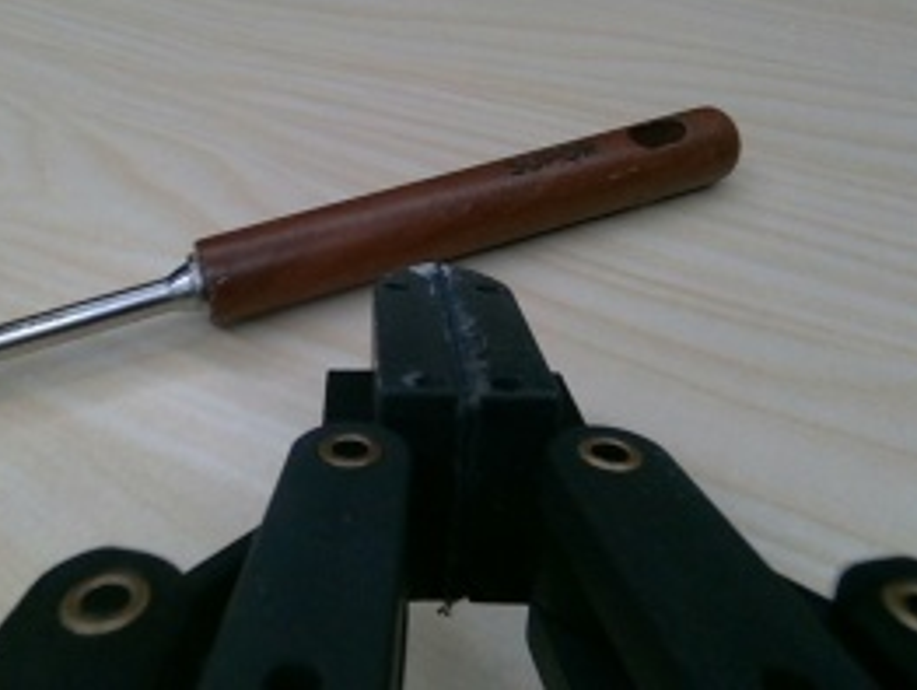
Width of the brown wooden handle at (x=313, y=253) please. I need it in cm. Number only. 1.7
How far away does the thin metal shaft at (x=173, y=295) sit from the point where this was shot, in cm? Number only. 15.1
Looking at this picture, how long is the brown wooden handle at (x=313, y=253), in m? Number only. 0.119
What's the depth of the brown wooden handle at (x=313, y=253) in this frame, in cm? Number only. 15.3
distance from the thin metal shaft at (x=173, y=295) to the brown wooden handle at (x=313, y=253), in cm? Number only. 2.9
